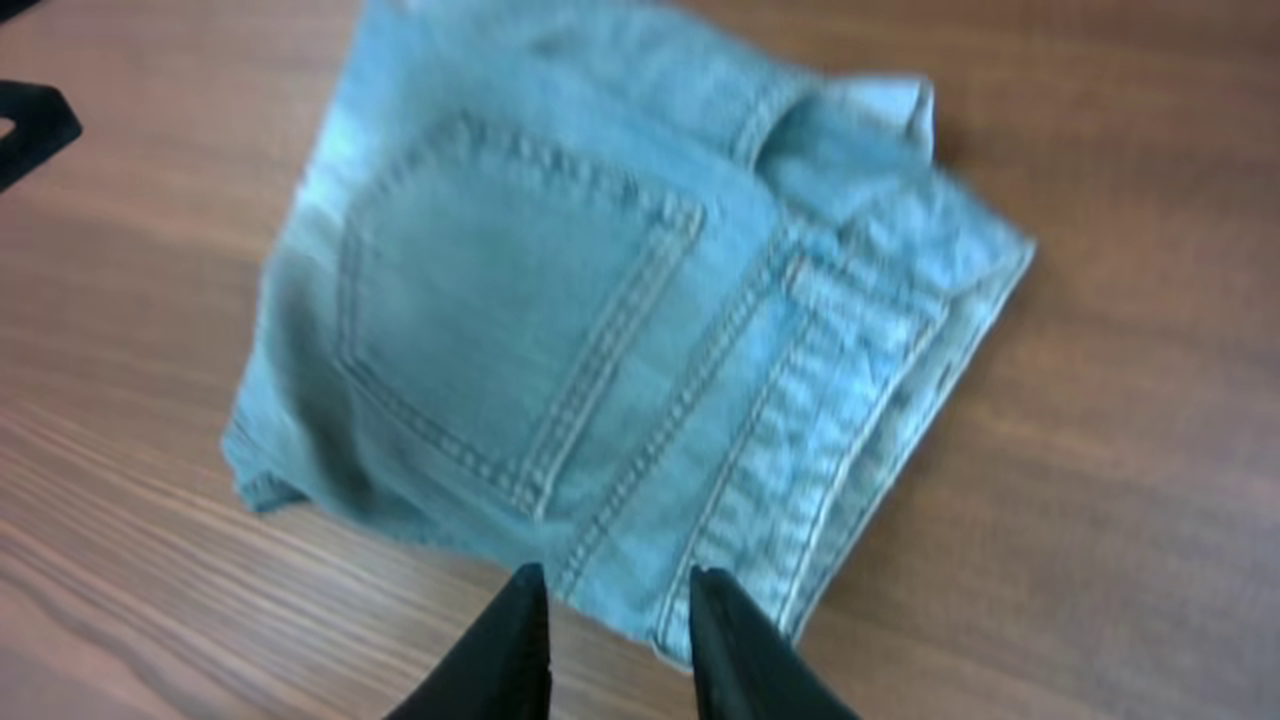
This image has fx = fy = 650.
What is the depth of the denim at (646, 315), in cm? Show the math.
Real size ≈ 27.1 cm
Edge pixels: (298, 189), (931, 419)
Size in pixels = sqrt((931 - 298)^2 + (419 - 189)^2) = 673 px
Depth = focal length * real size / size in pixels = 650 * 27.1 / 673 = 26.2 cm
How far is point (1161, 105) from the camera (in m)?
0.23
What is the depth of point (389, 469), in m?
0.26
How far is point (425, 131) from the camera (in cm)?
25.7
